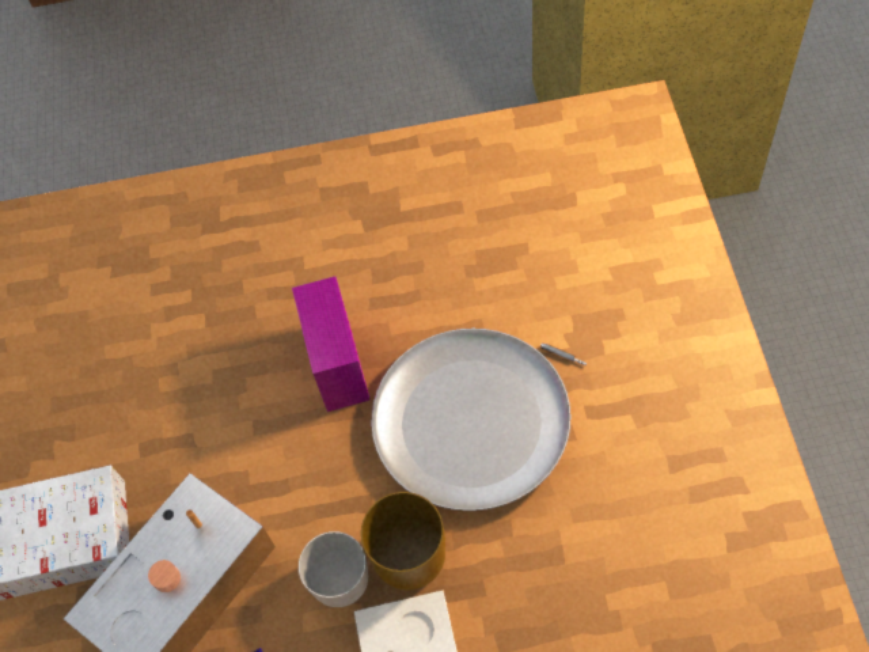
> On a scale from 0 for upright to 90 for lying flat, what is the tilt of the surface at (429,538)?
89 degrees
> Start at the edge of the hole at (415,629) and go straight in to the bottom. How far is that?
0.4 centimetres
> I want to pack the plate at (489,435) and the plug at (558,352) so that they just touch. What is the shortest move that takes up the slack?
1.5 centimetres
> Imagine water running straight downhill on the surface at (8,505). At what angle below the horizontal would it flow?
0 degrees
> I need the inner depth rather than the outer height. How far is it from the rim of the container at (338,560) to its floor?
4.2 centimetres
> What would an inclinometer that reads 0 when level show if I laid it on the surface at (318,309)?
0 degrees
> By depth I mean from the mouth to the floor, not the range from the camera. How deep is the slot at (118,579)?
0.4 centimetres
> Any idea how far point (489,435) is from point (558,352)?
11.8 centimetres
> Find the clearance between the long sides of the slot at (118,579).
1.7 centimetres
